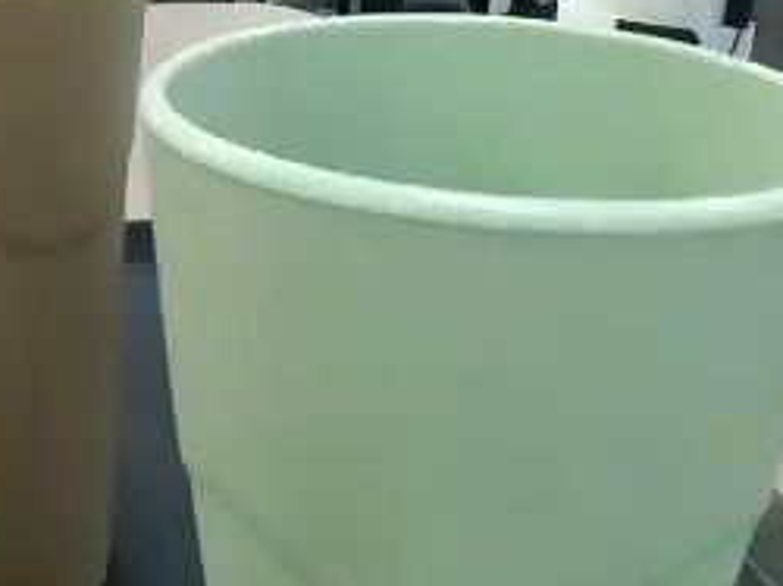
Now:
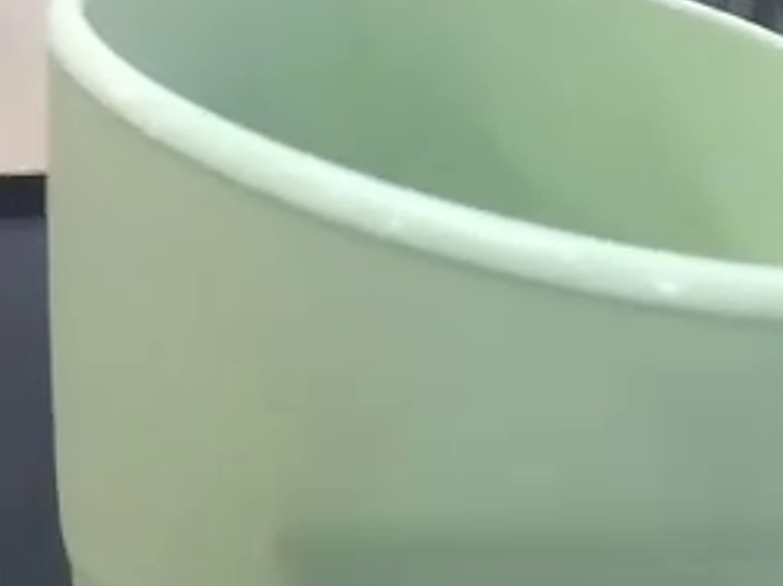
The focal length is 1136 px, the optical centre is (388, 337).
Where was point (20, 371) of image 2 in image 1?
hidden
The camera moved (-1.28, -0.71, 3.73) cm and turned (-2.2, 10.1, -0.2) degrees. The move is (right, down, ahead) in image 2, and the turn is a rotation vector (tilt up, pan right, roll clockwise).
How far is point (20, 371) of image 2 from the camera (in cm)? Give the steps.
Match in image 1: hidden, so can't triangulate
Estimated depth ≈ 30.2 cm
